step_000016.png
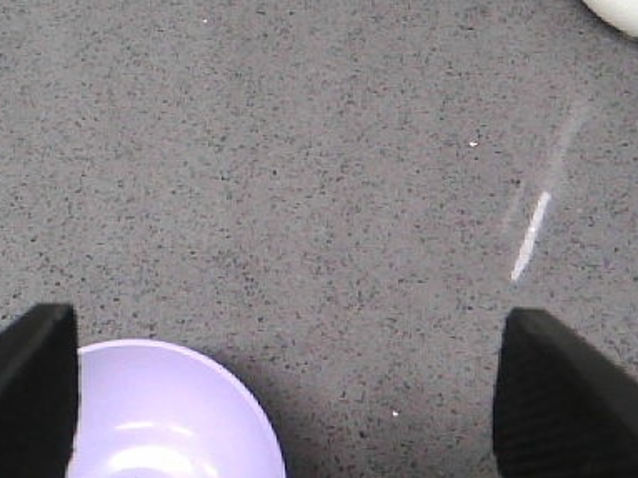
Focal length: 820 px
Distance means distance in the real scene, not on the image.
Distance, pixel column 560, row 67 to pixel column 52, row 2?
Approximately 34.5 centimetres.
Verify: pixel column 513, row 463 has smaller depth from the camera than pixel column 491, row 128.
yes
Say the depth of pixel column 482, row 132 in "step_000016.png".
I'd say 51.1 centimetres.
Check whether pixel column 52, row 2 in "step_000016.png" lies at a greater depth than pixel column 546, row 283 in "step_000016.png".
yes
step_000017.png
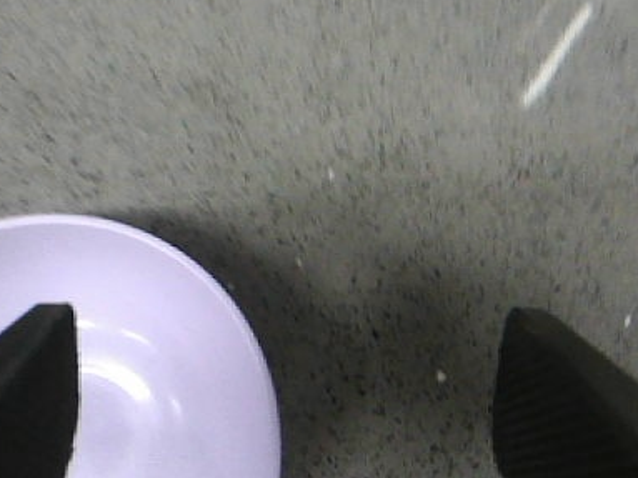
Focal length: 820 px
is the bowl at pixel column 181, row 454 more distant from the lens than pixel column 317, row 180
no
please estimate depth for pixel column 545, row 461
The camera is 10.4 centimetres from pixel column 545, row 461.
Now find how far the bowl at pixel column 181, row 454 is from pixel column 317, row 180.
11.1 centimetres
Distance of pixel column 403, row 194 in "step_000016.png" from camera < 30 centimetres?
no
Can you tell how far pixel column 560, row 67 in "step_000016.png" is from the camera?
It's 54.1 centimetres away.
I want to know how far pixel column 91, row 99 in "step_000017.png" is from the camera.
Somewhere near 31.4 centimetres.
